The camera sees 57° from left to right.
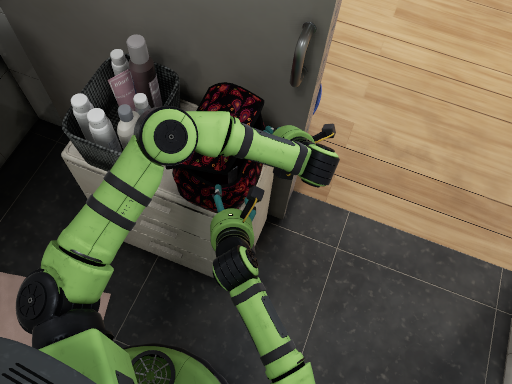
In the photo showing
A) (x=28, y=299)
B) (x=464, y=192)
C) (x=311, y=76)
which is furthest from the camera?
(x=464, y=192)

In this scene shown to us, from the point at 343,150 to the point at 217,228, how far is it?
1197 millimetres

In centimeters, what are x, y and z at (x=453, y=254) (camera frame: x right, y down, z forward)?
(74.5, 23.6, 176.6)

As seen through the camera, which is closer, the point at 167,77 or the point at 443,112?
the point at 167,77

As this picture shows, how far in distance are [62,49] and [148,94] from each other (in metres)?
0.408

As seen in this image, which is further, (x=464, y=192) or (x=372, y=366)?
(x=464, y=192)

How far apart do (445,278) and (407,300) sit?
0.175 metres

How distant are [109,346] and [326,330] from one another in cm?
107.9

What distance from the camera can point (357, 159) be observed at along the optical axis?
6.362 ft

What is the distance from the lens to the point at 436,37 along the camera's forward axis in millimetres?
2281

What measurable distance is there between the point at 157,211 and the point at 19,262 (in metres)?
0.711

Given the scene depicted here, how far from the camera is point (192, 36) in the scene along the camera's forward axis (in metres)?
1.115

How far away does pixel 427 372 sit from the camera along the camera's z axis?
156.8cm

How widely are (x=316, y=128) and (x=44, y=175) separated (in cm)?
111.9

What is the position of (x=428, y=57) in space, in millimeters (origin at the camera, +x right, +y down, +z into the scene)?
(817, -637, 2219)

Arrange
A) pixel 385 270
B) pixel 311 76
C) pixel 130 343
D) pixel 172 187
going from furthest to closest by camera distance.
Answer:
1. pixel 385 270
2. pixel 130 343
3. pixel 172 187
4. pixel 311 76

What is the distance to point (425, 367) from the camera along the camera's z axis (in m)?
1.575

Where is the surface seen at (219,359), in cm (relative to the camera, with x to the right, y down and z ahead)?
(-12.1, 55.6, 155.5)

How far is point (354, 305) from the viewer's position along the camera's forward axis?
5.444 feet

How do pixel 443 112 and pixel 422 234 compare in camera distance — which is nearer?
pixel 422 234

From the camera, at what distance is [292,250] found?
1743 millimetres

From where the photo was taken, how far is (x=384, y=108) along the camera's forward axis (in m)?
2.067

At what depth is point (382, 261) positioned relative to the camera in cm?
174.0
